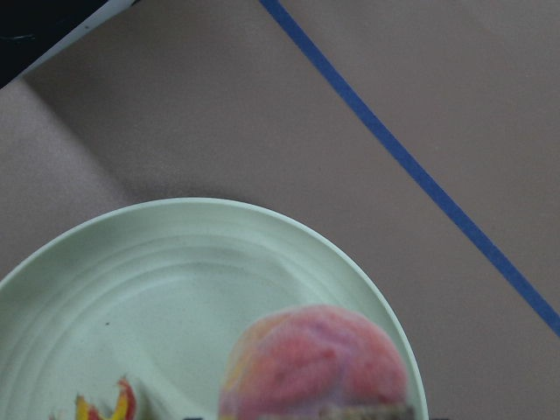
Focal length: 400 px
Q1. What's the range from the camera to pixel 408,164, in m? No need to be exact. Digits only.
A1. 0.26

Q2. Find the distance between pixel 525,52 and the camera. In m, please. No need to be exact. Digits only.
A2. 0.28

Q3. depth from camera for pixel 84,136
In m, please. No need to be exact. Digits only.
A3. 0.23

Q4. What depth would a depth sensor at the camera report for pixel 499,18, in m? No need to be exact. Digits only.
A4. 0.29

